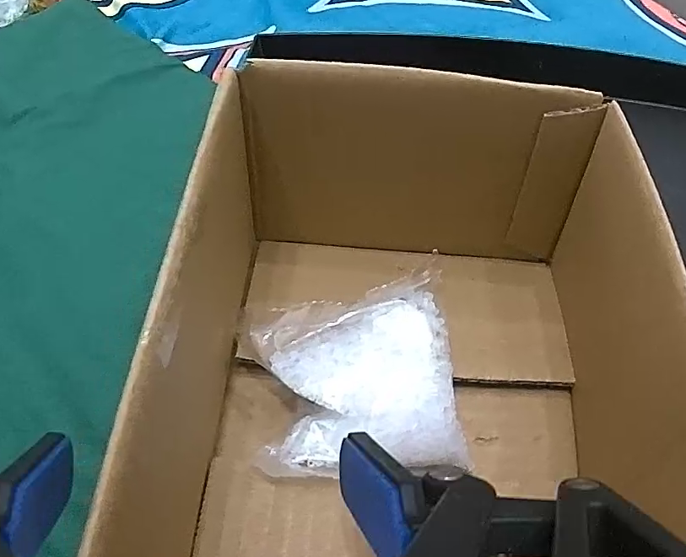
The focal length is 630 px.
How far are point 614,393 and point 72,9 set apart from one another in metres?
0.507

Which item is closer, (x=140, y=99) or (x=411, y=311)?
(x=411, y=311)

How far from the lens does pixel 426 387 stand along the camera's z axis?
0.211 meters

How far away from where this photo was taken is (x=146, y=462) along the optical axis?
0.468ft

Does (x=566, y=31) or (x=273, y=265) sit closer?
(x=273, y=265)

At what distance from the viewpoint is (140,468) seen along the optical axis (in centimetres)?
13.9

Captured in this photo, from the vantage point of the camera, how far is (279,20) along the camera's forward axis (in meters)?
0.443

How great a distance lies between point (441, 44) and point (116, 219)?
21.8 centimetres

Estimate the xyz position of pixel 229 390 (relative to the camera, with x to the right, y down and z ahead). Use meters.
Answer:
(-0.044, 0.044, 0.240)

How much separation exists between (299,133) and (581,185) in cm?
11.9

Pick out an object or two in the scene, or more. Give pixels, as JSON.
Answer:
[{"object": "clear plastic bag", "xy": [365, 382]}]

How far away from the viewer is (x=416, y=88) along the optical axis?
8.96 inches

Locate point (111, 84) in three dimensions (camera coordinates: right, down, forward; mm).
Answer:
(-157, -138, 403)

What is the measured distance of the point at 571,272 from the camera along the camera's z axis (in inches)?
10.02

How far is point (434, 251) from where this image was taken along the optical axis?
11.22 inches

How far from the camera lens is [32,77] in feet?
1.359

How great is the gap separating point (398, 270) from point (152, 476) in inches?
6.26

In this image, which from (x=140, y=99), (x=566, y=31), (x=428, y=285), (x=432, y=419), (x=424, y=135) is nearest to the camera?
(x=432, y=419)
